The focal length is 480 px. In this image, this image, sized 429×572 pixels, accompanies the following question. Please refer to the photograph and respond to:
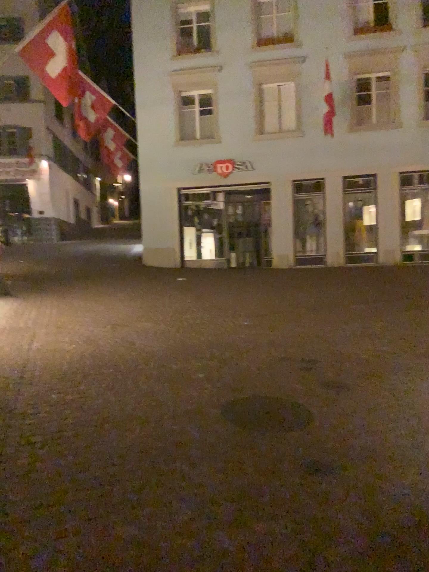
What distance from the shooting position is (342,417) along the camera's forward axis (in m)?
3.62

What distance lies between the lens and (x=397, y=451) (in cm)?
312

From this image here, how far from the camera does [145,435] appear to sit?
3.34 meters

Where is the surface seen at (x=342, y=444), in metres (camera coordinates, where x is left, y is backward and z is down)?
(-0.86, -3.20, 1.11)

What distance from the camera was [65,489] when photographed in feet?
8.77

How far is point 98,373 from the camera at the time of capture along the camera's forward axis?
465cm

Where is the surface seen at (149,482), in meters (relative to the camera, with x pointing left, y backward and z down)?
(0.37, -2.74, 1.17)

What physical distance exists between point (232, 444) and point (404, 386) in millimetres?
1869

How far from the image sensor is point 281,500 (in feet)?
8.40

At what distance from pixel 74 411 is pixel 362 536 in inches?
92.3

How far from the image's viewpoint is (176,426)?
3.48 metres

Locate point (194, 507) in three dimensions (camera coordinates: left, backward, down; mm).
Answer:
(101, -2506, 1198)

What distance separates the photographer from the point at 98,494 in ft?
8.63

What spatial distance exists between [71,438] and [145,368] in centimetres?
155

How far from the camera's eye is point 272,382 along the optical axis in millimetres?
4395
